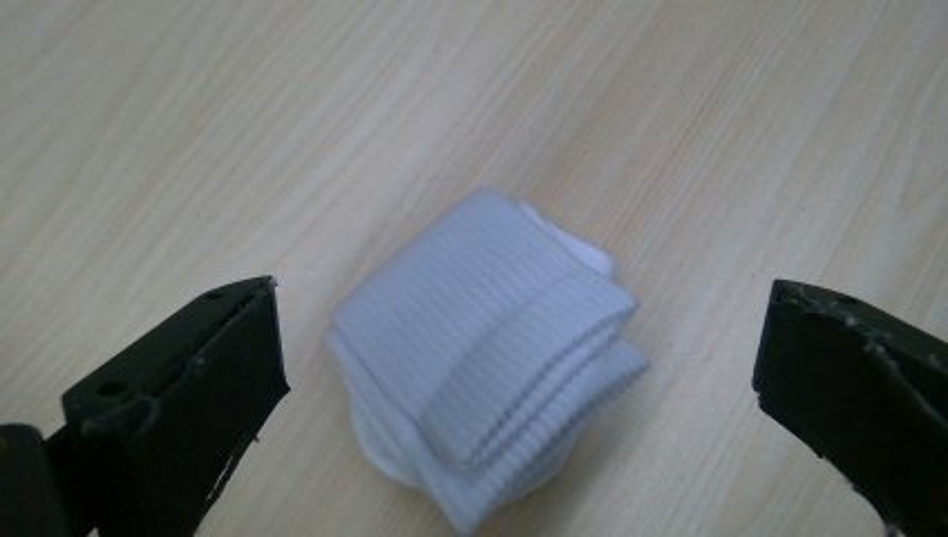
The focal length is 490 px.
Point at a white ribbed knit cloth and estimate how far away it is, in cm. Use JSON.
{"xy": [486, 359], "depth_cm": 14.0}
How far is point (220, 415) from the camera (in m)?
0.071
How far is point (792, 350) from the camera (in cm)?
8.0
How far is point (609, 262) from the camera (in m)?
0.179
